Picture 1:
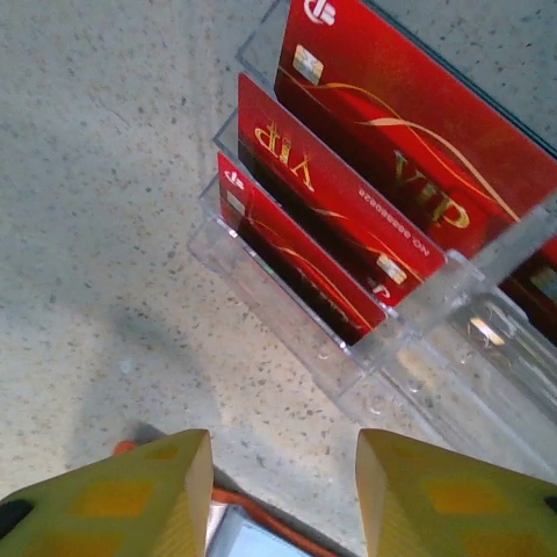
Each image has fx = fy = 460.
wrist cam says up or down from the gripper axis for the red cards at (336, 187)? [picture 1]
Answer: up
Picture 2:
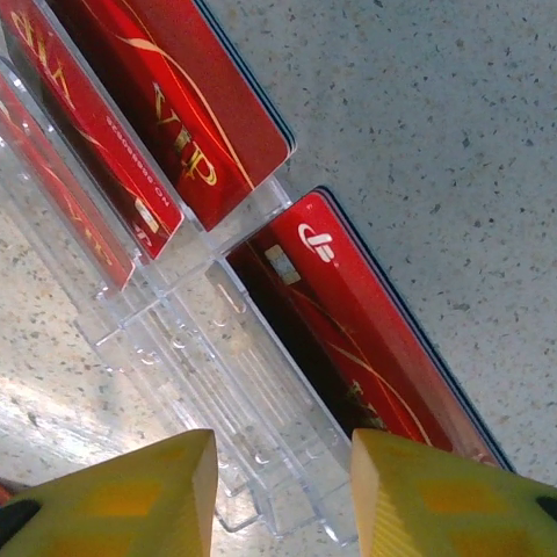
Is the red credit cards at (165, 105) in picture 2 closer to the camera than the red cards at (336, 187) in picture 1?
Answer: yes
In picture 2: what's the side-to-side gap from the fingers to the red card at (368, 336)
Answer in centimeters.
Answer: 2.0 cm right
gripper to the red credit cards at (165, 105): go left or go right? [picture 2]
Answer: left
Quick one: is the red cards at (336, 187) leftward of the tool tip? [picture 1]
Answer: no
